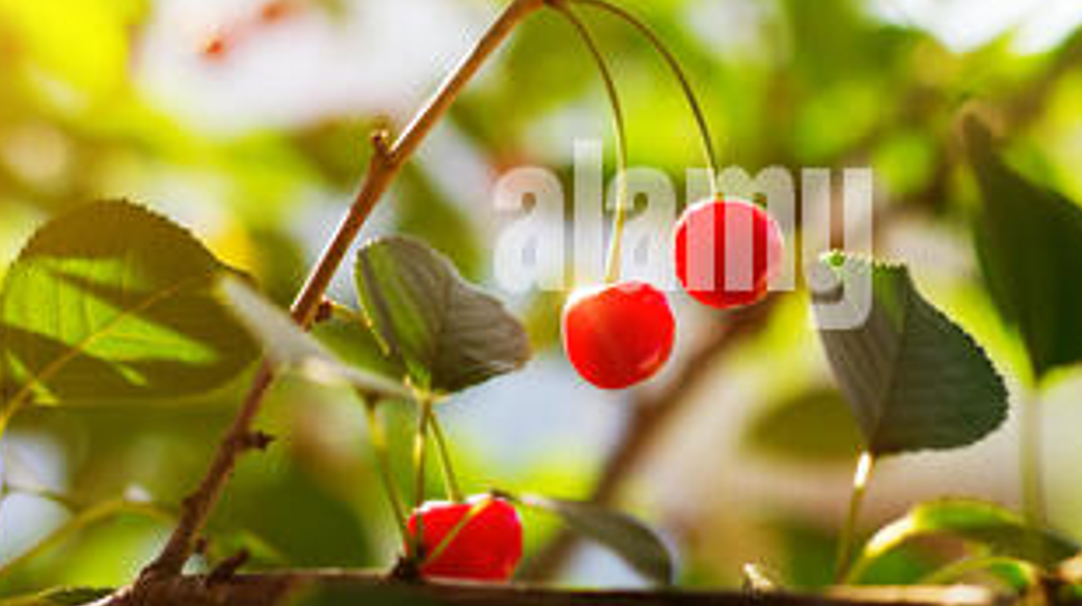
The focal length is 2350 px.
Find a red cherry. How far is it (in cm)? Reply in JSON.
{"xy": [467, 537], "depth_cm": 38.5}
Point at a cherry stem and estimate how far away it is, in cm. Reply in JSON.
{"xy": [618, 131], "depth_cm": 44.5}
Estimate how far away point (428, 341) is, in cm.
36.2
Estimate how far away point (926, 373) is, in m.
0.370
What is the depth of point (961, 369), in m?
0.370
